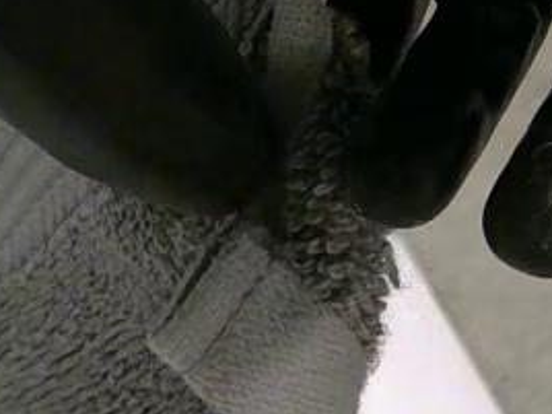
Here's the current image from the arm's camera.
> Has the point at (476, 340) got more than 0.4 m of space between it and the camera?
yes
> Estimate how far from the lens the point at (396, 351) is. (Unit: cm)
60.4 cm
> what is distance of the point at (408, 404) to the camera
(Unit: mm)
571 mm
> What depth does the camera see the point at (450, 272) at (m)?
0.703 m
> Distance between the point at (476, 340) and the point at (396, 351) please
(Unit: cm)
12.3 cm
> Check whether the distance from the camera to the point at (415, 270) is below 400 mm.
no
